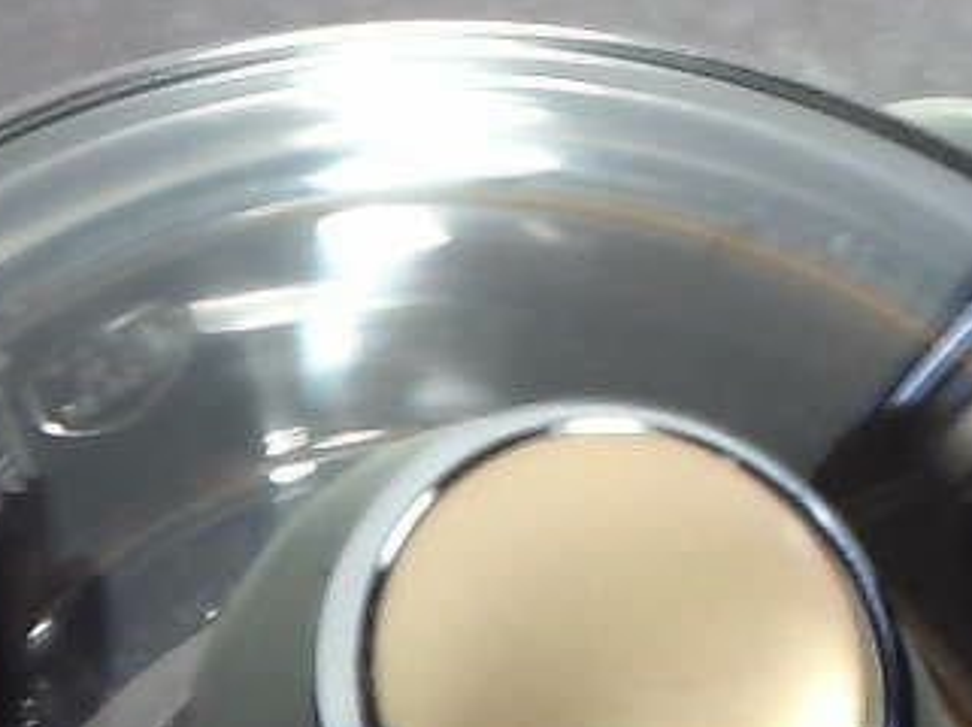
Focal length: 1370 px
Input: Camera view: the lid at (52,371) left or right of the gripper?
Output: left
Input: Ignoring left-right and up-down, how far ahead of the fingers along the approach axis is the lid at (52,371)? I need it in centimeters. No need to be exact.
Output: approximately 6 cm
